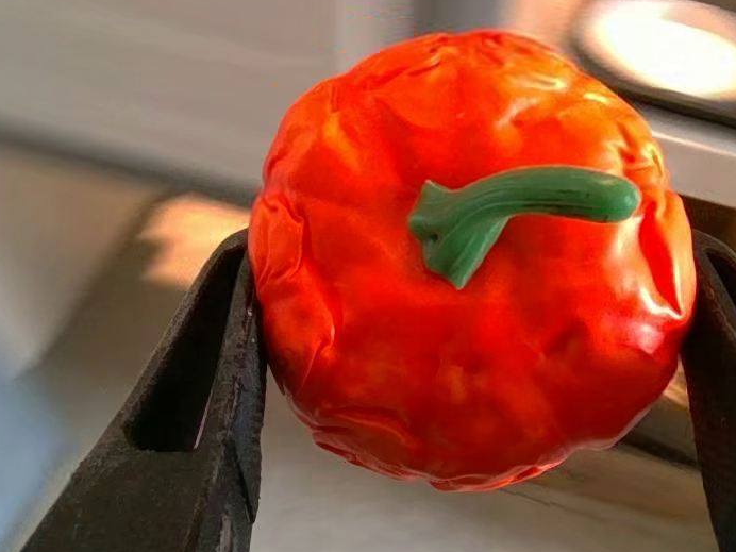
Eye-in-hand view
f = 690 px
- Please report the distance between the lens and the spot at pixel <702, 88>. (Unit: inches)
- 16 in
- Please report the distance between the lens and the spot at pixel <682, 113>. (Unit: inches)
- 16 in
- Please report the distance between the lens and the spot at pixel <696, 62>. (Unit: inches)
- 17 in
- Please report the distance between the lens and the spot at pixel <683, 65>. (Unit: inches)
- 17 in
